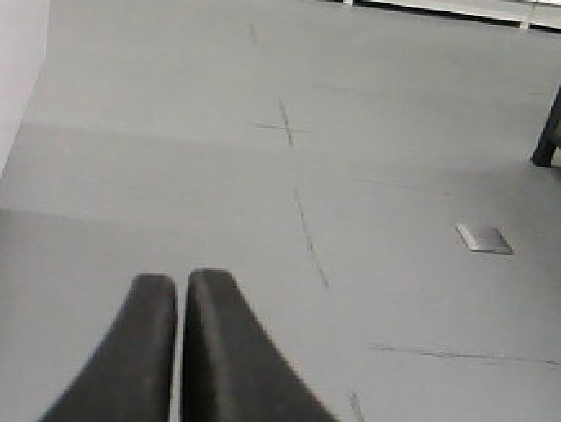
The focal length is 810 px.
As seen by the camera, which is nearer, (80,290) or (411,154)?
(80,290)

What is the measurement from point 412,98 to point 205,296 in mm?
2999

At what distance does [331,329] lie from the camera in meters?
1.741

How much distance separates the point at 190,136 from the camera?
2.387 m

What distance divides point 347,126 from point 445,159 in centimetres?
32.2

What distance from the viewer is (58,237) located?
179.9cm

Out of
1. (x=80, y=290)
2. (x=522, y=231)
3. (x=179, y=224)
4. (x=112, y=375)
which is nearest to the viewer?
(x=112, y=375)

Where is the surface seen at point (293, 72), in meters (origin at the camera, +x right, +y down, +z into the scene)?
(0.052, -0.519, 3.030)

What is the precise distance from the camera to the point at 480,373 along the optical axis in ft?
5.670

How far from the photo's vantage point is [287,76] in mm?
2998

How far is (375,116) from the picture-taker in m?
2.803

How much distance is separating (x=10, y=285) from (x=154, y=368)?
163.5cm

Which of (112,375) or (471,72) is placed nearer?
(112,375)

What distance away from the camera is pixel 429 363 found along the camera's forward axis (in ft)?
5.641

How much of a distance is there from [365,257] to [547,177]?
909 mm

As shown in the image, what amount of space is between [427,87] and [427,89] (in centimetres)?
2.2

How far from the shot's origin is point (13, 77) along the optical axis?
130.5 centimetres

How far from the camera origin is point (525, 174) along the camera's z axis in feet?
8.644

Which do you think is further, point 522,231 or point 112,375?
point 522,231

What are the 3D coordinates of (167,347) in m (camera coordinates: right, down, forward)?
(-0.013, 0.016, 0.095)

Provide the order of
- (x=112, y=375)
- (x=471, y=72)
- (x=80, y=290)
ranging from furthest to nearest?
(x=471, y=72), (x=80, y=290), (x=112, y=375)

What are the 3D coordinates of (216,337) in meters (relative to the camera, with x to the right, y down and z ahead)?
(-0.008, 0.015, 0.098)

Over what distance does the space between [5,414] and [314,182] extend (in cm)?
117.2
